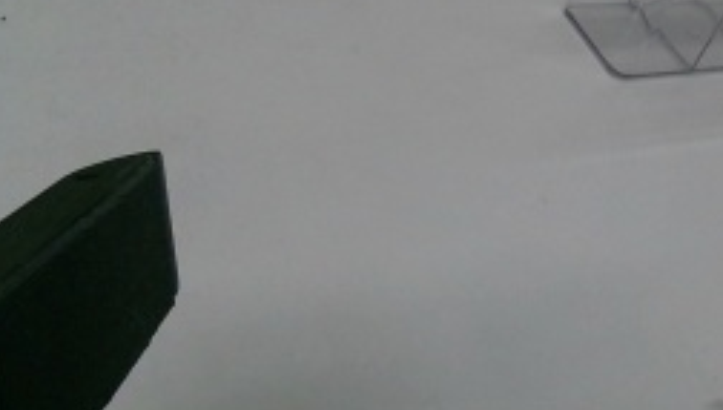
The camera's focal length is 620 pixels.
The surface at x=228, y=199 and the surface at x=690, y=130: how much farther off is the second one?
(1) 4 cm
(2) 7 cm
1
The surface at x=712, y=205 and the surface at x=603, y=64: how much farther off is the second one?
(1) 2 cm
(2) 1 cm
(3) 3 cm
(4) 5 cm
4
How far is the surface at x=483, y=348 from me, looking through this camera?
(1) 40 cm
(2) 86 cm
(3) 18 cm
3
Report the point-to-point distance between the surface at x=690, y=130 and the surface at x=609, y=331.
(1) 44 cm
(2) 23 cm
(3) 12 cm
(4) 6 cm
3
